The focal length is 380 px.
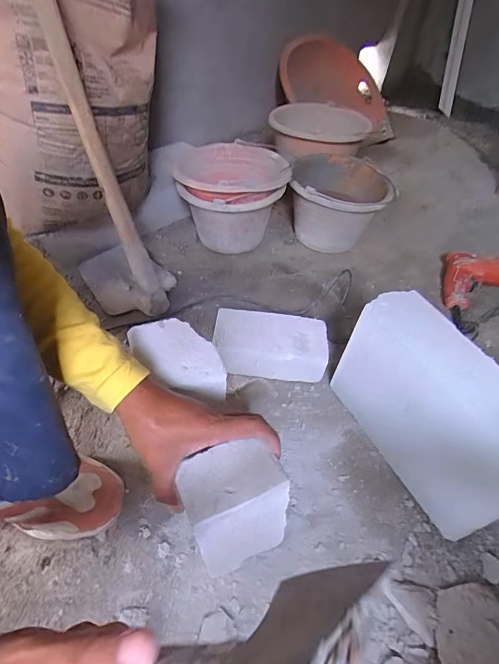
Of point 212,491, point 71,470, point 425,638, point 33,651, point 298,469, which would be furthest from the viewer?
point 298,469

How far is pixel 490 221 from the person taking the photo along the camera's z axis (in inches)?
44.47

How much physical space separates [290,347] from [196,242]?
439 millimetres

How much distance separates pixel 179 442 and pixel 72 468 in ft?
0.407

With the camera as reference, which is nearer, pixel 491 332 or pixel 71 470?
pixel 71 470

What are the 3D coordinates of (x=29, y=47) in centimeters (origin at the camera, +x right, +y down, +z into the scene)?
(-32.4, -42.1, 56.3)

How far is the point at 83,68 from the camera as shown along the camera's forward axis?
0.599 m

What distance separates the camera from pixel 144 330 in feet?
1.579

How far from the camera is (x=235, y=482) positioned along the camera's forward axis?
1.191 feet

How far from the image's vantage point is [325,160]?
3.188 feet

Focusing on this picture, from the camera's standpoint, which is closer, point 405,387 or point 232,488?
point 232,488

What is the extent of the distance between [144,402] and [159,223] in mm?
735

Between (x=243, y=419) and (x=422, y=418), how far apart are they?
283 millimetres

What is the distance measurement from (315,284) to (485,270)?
1.278ft

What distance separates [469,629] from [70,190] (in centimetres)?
87.5

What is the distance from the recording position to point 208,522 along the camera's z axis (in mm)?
346

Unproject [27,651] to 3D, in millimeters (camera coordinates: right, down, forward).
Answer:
(-108, 156, 186)

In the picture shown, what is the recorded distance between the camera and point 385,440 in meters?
0.605

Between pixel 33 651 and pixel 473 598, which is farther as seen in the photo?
pixel 473 598

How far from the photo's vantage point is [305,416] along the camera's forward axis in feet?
2.118

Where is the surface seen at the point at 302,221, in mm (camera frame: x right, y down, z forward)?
(125, -263, 904)

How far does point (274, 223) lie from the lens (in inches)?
40.11

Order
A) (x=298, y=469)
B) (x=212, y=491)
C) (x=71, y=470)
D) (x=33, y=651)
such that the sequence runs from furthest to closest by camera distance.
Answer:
(x=298, y=469)
(x=71, y=470)
(x=212, y=491)
(x=33, y=651)
